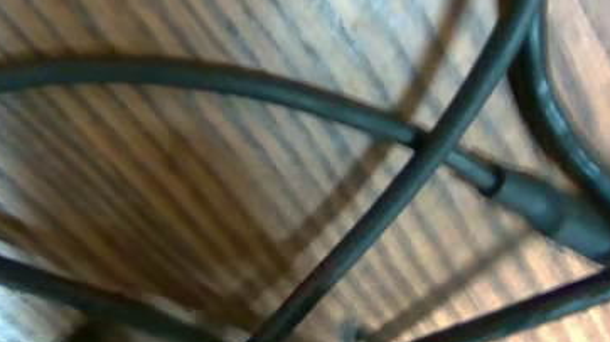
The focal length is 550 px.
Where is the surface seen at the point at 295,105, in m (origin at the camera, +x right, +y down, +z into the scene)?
(-0.002, -0.010, 0.085)

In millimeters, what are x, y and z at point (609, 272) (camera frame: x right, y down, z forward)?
(51, 17, 102)

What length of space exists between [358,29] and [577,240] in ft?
0.199

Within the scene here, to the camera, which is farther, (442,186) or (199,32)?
(442,186)

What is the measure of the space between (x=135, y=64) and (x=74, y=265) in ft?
0.114

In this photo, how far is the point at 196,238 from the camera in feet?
0.294

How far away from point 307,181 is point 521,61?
0.131 ft

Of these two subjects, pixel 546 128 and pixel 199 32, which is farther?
pixel 546 128

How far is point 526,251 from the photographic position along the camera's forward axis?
0.112m

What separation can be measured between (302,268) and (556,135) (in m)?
0.050

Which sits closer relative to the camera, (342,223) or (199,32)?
(199,32)

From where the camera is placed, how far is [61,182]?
7.9cm

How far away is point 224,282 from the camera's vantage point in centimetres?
9.4

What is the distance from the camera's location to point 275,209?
92 millimetres

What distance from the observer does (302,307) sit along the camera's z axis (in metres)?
0.098

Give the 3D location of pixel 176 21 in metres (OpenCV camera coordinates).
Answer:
(-0.018, -0.021, 0.075)

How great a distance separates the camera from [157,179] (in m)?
0.083

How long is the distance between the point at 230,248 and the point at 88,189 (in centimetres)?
2.6

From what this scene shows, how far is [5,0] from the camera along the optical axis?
0.067 meters

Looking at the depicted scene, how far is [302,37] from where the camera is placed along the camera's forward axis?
82mm

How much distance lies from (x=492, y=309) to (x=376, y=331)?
0.025m
